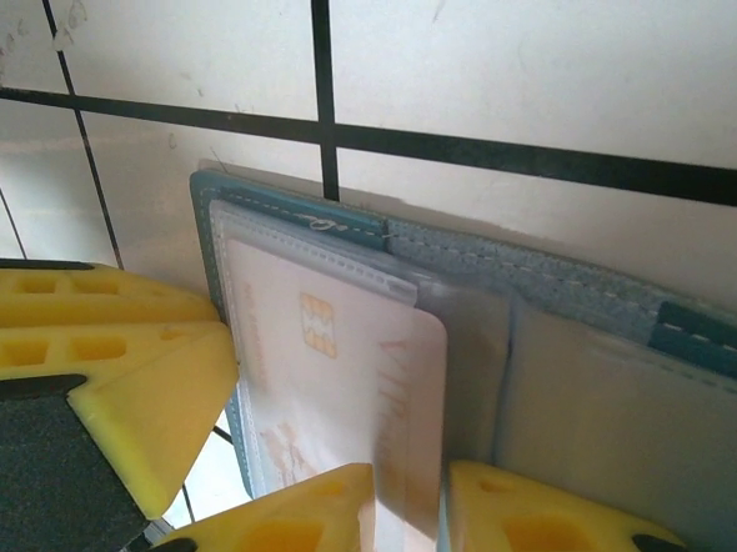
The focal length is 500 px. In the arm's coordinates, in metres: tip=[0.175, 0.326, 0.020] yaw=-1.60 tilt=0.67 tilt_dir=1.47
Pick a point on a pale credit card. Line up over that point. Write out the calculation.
Pale credit card: pixel (336, 361)
Spot straight below the gripper: (411, 485)
Gap right in the picture ≈ -0.018 m
Gap up in the picture ≈ 0.020 m
Picture right, in the arm's axes = (cos(yaw), sin(yaw)) = (cos(-1.60), sin(-1.60)) = (-0.029, -1.000)
Picture up, in the arm's axes = (-sin(yaw), cos(yaw)) = (1.000, -0.029)
Move = gap right * picture right + gap up * picture up = -0.018 * (-0.029, -1.000) + 0.020 * (1.000, -0.029) = (0.021, 0.017) m
Goal = tip + move = (0.175, 0.326) + (0.021, 0.017) = (0.196, 0.343) m
Length of the move = sqrt(0.021^2 + 0.017^2) = 0.027 m
Lined up before moving (within 0.02 m)? 0.027 >= 0.02, so no
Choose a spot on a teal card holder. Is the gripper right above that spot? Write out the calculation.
Teal card holder: pixel (600, 411)
Spot straight below the gripper: (411, 485)
Gap right in the picture ≈ 0.029 m
Gap up in the picture ≈ 0.026 m
Picture right, in the arm's axes = (cos(yaw), sin(yaw)) = (cos(-1.60), sin(-1.60)) = (-0.029, -1.000)
Picture up, in the arm's axes = (-sin(yaw), cos(yaw)) = (1.000, -0.029)
Move = gap right * picture right + gap up * picture up = 0.029 * (-0.029, -1.000) + 0.026 * (1.000, -0.029) = (0.025, -0.030) m
Goal = tip + move = (0.175, 0.326) + (0.025, -0.030) = (0.200, 0.296) m
Length of the move = sqrt(0.025^2 + (-0.030)^2) = 0.039 m
Lined up (within 0.02 m)? 0.039 >= 0.02, so no
